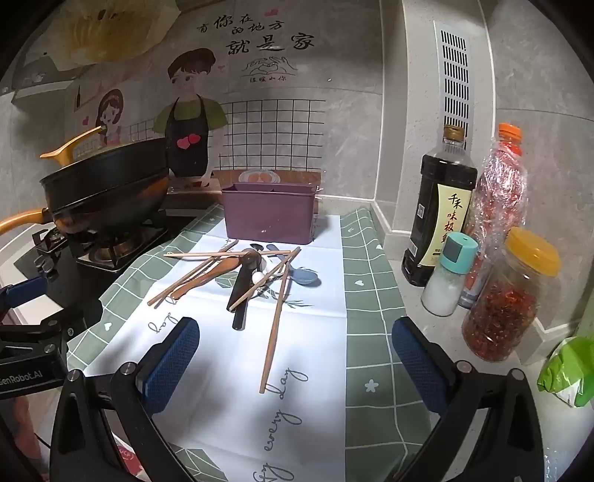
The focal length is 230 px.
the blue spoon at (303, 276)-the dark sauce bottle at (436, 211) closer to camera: dark sauce bottle
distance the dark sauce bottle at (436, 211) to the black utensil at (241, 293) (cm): 30.2
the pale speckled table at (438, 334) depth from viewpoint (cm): 25.4
